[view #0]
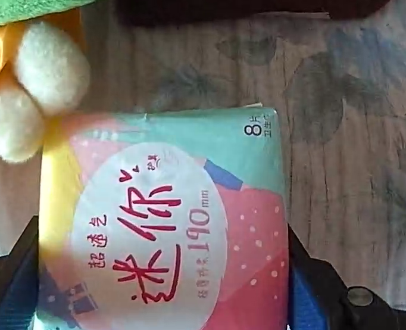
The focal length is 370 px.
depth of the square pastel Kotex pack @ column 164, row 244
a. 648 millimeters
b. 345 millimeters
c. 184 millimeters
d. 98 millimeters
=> d
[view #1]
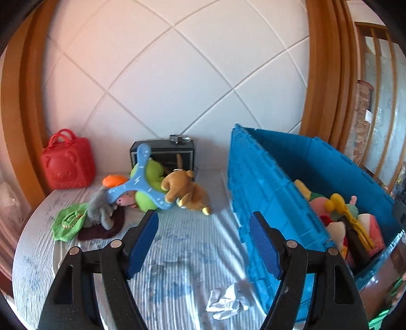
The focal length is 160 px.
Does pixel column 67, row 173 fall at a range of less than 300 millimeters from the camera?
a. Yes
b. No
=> b
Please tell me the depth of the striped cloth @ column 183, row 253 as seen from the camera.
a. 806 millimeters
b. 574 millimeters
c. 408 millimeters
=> c
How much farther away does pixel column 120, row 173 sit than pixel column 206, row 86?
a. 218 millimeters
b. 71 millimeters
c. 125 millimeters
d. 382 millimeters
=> c
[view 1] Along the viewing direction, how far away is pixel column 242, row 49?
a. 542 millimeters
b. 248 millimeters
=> a
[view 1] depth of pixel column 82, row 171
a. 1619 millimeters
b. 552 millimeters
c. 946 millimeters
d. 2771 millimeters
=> b
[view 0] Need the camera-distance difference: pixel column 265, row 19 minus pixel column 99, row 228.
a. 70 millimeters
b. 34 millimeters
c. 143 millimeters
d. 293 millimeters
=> a
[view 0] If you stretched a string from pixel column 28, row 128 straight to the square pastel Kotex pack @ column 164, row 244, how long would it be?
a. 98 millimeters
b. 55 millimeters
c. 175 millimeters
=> b
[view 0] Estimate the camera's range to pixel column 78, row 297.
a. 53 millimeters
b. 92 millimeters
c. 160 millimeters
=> b
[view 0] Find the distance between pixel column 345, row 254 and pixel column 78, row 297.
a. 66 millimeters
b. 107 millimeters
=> b
